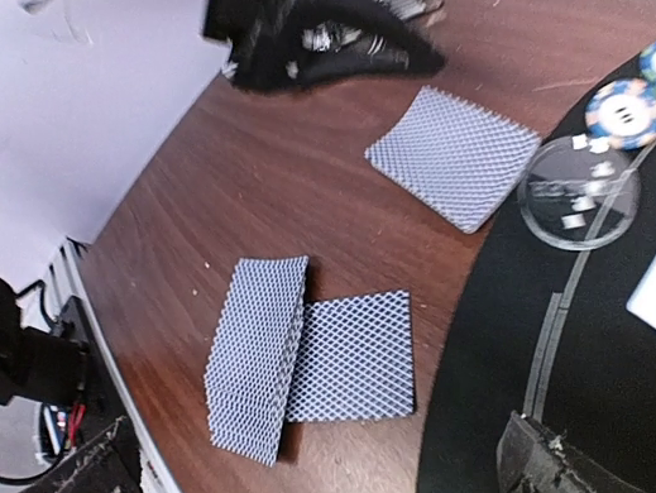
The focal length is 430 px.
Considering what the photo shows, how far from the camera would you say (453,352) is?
192 millimetres

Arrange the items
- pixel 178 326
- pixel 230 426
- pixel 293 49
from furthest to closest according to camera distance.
pixel 178 326 → pixel 230 426 → pixel 293 49

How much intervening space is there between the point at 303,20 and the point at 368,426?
0.18m

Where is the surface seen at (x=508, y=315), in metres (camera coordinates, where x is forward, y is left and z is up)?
(0.185, -0.083, -0.032)

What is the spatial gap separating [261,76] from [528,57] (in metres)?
0.18

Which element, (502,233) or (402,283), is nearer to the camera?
(502,233)

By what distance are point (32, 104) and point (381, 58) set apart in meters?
0.42

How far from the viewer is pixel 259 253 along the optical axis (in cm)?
28.8

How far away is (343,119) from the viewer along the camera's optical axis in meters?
0.30

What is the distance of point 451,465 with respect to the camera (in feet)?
0.56

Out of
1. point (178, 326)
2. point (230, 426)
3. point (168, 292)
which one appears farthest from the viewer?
point (168, 292)

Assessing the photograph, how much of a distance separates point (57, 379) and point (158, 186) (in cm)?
20.9

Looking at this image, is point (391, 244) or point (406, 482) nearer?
point (406, 482)

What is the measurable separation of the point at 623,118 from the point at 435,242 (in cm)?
12.3

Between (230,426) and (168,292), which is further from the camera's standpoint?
(168,292)

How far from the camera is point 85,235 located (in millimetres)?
490

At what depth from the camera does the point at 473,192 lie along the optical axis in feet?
0.71

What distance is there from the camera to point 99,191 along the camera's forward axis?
474mm

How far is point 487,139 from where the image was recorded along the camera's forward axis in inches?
8.85

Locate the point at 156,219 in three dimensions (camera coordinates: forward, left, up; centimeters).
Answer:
(37.8, 16.0, 2.4)

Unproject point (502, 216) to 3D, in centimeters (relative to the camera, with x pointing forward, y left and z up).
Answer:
(20.6, -8.9, 1.4)

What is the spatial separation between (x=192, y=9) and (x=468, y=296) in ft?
1.48

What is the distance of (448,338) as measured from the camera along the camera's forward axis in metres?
0.20
